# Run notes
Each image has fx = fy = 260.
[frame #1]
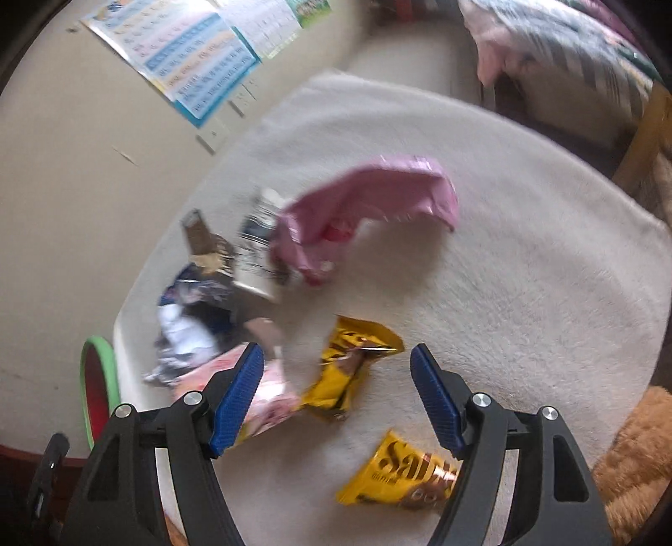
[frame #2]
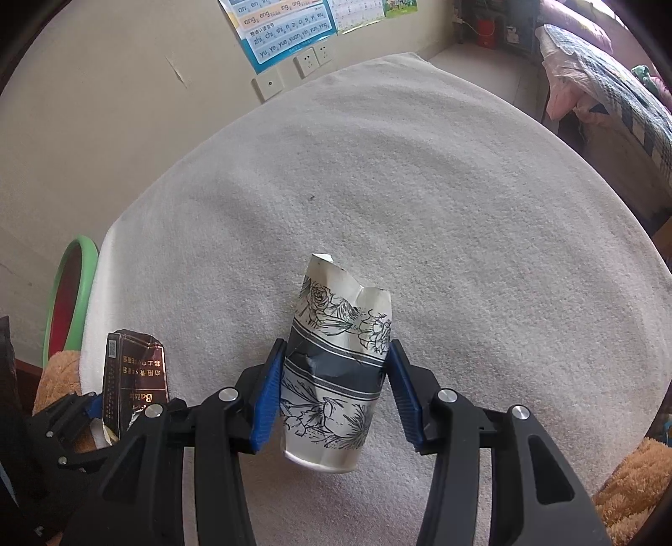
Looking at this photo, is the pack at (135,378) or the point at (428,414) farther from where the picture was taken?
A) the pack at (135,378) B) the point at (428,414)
A) the pack at (135,378)
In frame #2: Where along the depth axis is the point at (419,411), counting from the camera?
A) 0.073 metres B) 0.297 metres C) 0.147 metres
A) 0.073 metres
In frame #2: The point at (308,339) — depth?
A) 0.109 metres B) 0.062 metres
A) 0.109 metres
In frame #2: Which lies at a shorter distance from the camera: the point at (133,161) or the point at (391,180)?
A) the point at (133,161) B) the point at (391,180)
B) the point at (391,180)
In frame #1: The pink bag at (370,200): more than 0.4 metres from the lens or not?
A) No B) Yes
A) No
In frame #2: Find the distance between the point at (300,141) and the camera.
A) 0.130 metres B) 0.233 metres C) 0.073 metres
B) 0.233 metres
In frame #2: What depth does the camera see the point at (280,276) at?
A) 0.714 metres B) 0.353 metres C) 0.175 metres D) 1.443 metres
C) 0.175 metres
